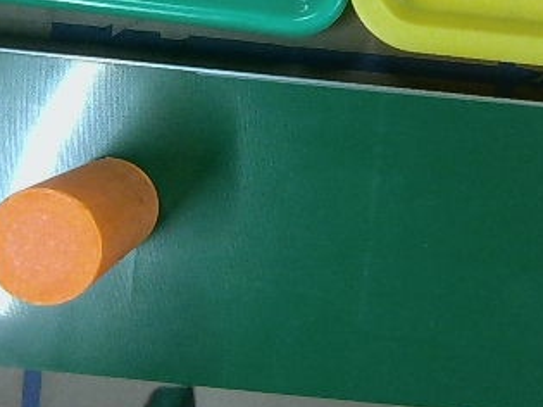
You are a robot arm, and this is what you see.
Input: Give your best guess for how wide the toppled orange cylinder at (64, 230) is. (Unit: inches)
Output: Approximately 1.6 inches
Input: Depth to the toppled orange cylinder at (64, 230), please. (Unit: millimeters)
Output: Approximately 292 millimeters
